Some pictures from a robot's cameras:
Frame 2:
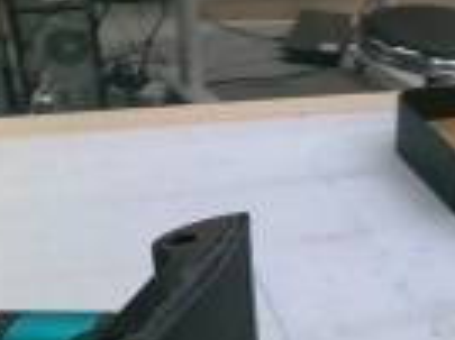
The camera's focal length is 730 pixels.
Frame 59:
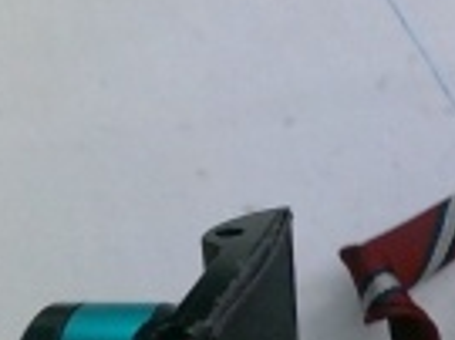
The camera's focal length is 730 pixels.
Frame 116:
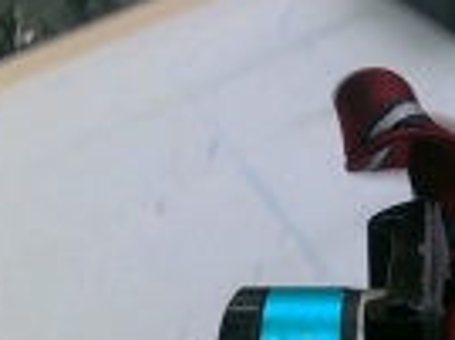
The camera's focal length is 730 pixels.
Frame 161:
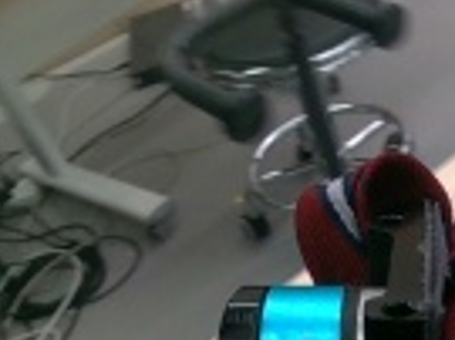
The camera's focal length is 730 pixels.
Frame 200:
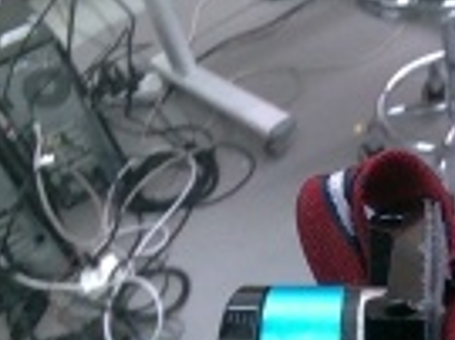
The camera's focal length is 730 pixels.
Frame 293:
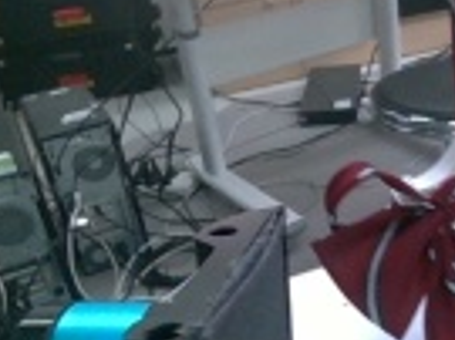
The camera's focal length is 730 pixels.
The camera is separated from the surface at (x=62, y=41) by 280 centimeters.
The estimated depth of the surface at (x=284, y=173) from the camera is 211 centimeters.
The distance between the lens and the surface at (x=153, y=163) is 218 centimeters.
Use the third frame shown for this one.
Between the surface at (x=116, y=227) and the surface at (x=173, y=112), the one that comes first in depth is the surface at (x=116, y=227).
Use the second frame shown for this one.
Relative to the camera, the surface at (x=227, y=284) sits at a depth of 8 centimeters.
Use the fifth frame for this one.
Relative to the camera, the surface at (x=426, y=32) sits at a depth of 186 centimeters.
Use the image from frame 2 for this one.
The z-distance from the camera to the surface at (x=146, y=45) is 242 centimeters.
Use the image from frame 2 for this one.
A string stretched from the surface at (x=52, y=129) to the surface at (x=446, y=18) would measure 113 centimeters.
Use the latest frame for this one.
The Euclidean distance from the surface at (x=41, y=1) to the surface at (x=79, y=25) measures 13 centimeters.
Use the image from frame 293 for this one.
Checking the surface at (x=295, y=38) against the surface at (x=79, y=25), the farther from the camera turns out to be the surface at (x=79, y=25).
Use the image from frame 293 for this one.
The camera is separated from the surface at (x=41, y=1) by 274 centimeters.
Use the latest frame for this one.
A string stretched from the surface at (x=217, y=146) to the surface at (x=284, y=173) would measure 25 centimeters.
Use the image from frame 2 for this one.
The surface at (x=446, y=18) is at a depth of 140 centimeters.
